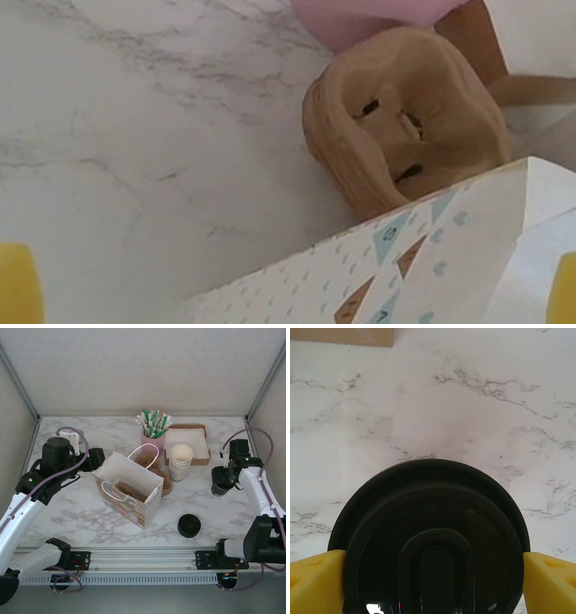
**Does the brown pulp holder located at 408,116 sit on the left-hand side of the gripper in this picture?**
no

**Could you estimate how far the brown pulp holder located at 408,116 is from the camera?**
about 43.0cm

